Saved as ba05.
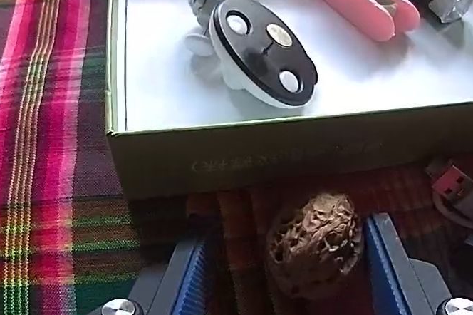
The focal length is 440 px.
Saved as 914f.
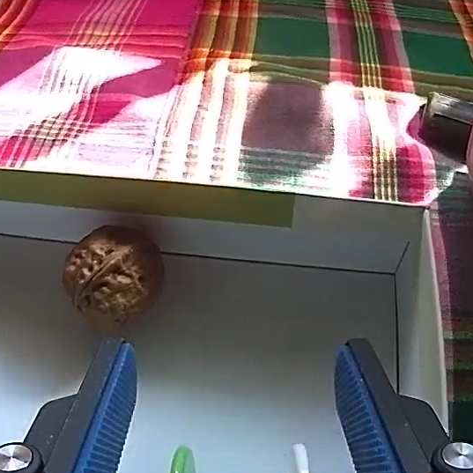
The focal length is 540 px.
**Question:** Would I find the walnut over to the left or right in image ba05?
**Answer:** right

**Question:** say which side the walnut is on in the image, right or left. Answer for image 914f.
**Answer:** left

